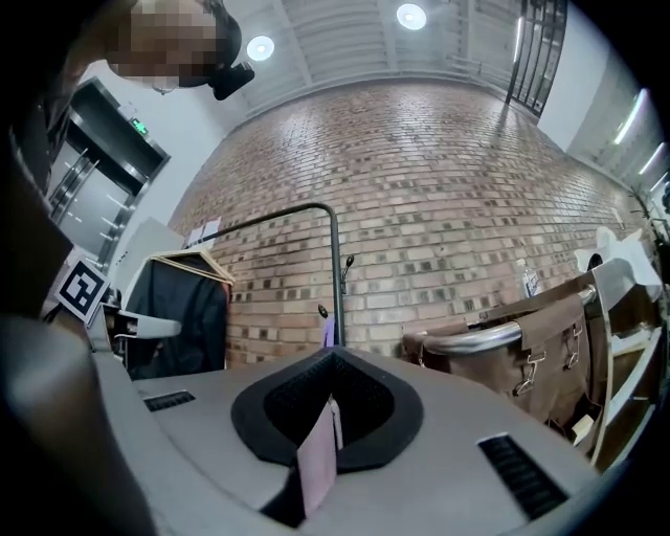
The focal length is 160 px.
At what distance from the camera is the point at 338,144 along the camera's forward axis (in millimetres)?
1095

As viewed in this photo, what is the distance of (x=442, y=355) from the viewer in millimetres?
201

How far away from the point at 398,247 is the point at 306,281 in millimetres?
436

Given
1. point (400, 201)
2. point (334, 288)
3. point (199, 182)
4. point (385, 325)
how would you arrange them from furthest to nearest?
point (199, 182), point (400, 201), point (385, 325), point (334, 288)

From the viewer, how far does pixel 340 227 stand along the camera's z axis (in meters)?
0.773

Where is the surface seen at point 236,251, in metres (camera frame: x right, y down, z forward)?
(-0.627, -0.096, 0.901)

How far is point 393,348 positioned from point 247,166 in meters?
1.931

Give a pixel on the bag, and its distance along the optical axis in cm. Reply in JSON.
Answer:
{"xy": [328, 334], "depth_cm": 36.3}

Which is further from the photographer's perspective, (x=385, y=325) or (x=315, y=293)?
(x=315, y=293)

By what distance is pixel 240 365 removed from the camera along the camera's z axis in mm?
622

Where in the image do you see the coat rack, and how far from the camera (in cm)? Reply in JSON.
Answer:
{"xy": [337, 272], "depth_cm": 43.7}

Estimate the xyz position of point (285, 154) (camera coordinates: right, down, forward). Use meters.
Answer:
(-0.462, -1.034, 1.240)

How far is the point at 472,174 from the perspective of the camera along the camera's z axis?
28.20 inches

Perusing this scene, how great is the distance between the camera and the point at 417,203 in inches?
28.51

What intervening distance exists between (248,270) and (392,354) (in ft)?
2.649

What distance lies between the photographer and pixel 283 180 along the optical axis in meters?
1.063

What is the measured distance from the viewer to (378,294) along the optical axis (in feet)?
2.001

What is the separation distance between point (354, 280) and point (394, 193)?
1.723 ft

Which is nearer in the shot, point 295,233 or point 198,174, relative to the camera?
point 295,233
